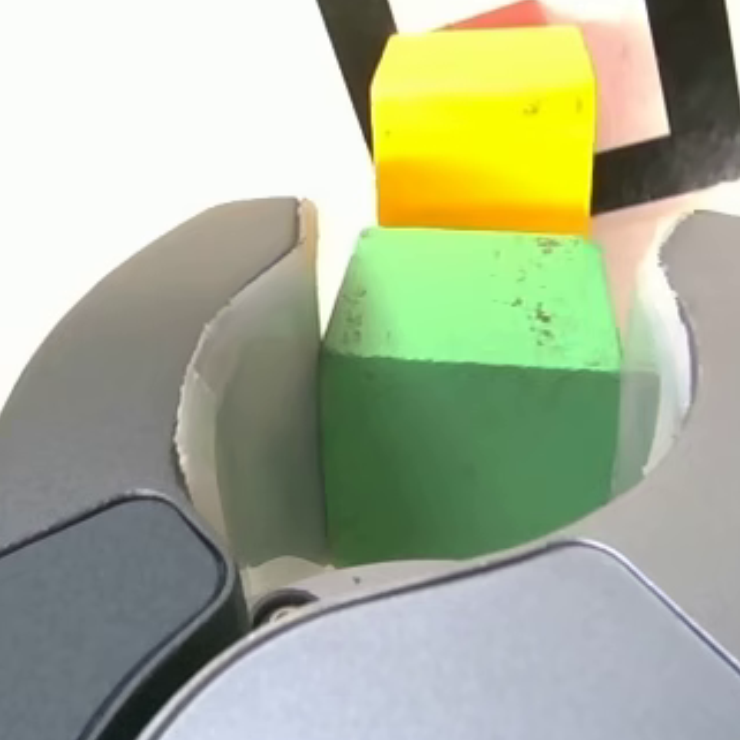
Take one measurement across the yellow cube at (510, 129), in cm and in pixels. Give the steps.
True size ≈ 4.0 cm
Edge pixels: (372, 129), (595, 129)
Size in pixels = 595 - 372 = 223 px
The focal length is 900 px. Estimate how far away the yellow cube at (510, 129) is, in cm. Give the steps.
Distance from the camera = focal length * true size / size in pixels = 900 * 4.0 / 223 = 16.1 cm
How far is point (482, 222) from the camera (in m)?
0.169
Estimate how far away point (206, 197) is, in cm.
27.0
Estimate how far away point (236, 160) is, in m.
0.263
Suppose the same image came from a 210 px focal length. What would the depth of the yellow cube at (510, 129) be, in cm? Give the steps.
Distance from the camera = focal length * true size / size in pixels = 210 * 4.0 / 223 = 3.8 cm
